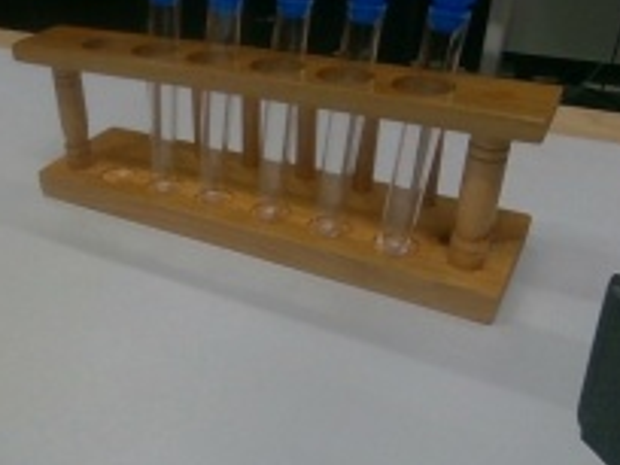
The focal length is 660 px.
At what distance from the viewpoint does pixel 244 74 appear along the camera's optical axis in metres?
0.27

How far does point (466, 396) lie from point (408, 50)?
1621mm

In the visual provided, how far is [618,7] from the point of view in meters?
1.61

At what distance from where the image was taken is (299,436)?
0.22 meters

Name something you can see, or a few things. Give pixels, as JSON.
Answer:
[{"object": "wooden rack", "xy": [290, 156]}]

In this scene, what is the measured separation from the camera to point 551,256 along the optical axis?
316mm

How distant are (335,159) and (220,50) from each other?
0.07 metres

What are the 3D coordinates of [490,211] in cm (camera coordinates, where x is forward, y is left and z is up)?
(26.8, -6.7, 0.8)

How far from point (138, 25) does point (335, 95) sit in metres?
1.53

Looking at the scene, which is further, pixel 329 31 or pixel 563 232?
pixel 329 31

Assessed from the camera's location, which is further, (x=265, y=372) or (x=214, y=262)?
(x=214, y=262)

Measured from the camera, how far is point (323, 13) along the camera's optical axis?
85.98 inches

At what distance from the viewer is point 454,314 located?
0.28m

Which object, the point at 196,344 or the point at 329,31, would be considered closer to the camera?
the point at 196,344

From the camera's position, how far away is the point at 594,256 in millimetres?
317

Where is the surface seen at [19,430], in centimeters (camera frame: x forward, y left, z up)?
(21.4, 10.1, -6.9)

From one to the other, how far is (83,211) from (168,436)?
164mm

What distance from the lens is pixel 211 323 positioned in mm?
267
